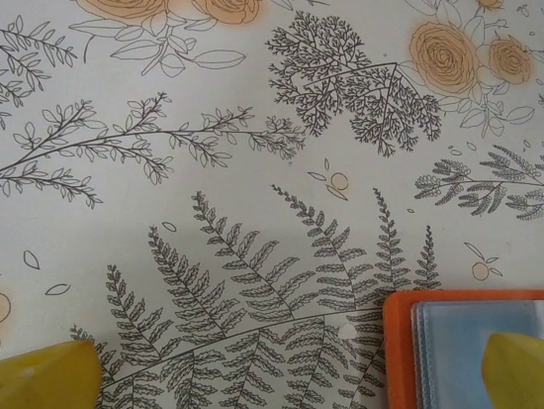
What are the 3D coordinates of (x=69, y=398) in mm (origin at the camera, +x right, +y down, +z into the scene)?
(-44, 42, 83)

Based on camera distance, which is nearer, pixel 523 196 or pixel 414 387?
pixel 414 387

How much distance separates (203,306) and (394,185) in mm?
92

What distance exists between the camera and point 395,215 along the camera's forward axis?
158mm

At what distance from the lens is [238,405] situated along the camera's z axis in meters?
0.125

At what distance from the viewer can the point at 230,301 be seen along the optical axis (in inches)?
5.23

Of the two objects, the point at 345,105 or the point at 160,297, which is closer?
the point at 160,297

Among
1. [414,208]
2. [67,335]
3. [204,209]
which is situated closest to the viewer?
[67,335]

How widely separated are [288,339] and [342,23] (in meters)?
0.139

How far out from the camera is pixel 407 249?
0.510 feet

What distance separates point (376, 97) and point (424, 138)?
0.029 meters

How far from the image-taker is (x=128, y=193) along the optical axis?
0.438 feet

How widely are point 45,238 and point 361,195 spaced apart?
0.114m

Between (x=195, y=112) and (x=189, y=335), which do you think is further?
(x=195, y=112)

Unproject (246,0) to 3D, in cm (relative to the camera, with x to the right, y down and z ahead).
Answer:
(-1.1, -8.7, 16.6)

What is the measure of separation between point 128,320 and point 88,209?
0.127 ft

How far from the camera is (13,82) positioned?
133mm

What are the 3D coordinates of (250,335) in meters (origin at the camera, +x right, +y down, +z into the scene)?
(-0.007, 0.045, 0.132)

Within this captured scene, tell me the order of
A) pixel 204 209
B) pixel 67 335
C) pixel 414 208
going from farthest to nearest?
pixel 414 208
pixel 204 209
pixel 67 335

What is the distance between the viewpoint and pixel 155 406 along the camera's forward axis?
119 mm

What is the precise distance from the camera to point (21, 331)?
11.6cm

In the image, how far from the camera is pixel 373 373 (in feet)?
0.456
